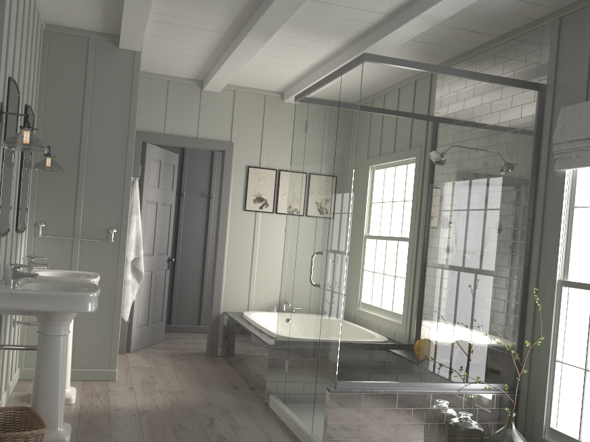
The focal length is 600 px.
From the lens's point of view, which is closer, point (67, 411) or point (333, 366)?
point (333, 366)

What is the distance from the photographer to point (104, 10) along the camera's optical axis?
422 centimetres

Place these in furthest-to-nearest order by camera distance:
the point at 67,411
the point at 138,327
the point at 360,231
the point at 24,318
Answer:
the point at 138,327 > the point at 24,318 > the point at 67,411 > the point at 360,231

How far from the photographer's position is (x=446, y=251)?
3.60 m

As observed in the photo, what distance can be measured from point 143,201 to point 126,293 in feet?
4.19

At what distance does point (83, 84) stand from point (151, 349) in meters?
2.80

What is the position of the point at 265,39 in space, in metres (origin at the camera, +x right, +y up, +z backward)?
(-0.21, 1.30, -4.32)

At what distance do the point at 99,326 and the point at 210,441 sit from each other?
1.63 meters

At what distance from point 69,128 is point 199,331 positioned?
3.42 meters

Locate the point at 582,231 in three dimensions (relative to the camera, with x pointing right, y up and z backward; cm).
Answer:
(161, -6, -344)

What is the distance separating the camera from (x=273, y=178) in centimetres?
625

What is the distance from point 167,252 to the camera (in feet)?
21.5

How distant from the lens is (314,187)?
4.01m

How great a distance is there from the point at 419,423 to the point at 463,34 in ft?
8.57

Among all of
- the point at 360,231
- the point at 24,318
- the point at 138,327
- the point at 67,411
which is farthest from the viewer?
the point at 138,327

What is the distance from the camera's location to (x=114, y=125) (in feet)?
15.7

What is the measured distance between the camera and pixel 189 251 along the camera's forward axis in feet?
23.9

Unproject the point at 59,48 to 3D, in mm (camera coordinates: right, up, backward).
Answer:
(-1840, 1354, -4645)

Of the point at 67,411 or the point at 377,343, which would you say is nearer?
the point at 377,343

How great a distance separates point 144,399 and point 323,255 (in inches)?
71.2

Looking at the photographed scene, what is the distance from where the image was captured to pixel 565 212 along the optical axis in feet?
11.6

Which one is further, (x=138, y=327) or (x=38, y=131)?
(x=138, y=327)

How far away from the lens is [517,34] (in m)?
4.05
